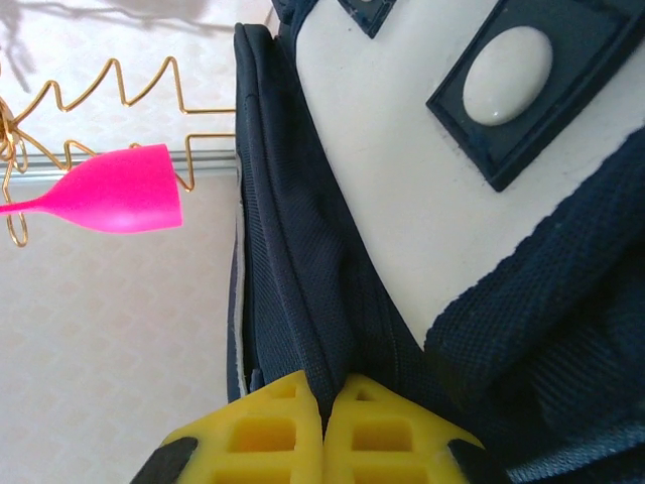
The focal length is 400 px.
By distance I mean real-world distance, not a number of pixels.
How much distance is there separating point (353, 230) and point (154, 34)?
1.640 ft

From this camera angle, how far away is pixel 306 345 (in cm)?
7.9

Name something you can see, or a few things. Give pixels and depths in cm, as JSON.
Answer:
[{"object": "backpack", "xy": [301, 262], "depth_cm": 9.0}]

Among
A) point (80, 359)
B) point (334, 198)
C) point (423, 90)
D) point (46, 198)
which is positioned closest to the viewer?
point (423, 90)

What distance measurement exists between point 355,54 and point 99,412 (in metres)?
0.68

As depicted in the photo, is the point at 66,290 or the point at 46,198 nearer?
the point at 46,198

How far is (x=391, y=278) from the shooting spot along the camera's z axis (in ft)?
0.30

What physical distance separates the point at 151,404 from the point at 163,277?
209mm

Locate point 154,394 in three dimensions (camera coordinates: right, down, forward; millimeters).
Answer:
(-270, 241, 635)

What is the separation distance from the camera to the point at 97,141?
651mm

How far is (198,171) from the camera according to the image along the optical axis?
76.9cm

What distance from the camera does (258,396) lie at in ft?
0.26

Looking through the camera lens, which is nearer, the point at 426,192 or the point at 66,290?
the point at 426,192

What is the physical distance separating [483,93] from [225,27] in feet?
1.69

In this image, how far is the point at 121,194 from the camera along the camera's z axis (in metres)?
0.35

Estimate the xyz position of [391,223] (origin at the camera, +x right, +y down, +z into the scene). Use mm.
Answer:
(16, -5, 91)

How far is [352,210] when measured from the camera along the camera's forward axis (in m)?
0.10

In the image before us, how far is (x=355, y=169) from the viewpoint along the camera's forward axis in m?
0.10
